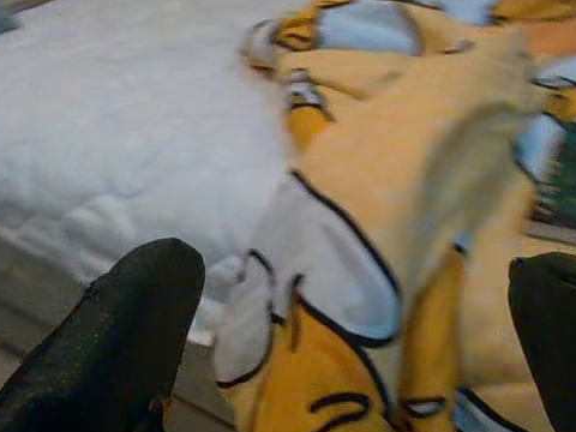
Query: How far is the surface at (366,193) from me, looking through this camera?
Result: About 31.5 cm
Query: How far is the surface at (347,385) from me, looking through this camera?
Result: About 27.5 cm
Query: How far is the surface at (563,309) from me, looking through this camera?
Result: About 8.0 cm
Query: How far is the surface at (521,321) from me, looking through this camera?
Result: About 9.5 cm
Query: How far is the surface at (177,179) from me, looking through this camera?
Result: About 49.2 cm
